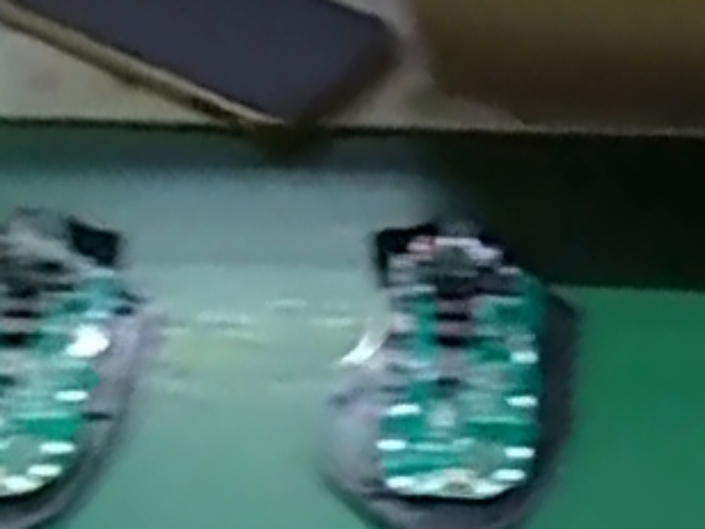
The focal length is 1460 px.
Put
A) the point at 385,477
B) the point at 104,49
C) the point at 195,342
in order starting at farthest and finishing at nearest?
the point at 104,49 → the point at 195,342 → the point at 385,477

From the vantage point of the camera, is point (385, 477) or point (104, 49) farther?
point (104, 49)

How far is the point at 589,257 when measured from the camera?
53.3cm

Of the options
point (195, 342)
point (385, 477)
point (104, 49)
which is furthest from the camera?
point (104, 49)

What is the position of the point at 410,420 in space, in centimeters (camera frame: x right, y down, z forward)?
(1.7, 4.6, 43.2)

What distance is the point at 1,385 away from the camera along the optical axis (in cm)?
44.6

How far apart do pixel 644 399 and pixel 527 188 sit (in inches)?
4.51

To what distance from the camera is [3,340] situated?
1.502 feet

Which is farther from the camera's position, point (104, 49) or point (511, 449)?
point (104, 49)

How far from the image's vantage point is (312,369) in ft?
1.50

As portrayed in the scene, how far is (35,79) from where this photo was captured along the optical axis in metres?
0.56

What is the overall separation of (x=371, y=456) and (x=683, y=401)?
3.94 inches

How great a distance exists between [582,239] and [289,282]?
11.9 cm

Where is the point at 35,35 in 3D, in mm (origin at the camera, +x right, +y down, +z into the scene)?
(-118, -86, 572)

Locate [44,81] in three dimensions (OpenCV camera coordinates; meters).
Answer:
(-0.113, -0.068, 0.563)

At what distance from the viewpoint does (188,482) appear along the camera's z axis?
43.7cm

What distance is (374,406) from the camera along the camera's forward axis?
1.430ft

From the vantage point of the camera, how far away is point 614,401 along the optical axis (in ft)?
1.45

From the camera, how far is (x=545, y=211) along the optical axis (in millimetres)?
532

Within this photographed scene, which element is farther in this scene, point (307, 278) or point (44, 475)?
point (307, 278)

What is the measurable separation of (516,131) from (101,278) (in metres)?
0.16

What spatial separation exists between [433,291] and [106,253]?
112 millimetres

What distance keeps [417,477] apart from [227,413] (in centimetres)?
6.7
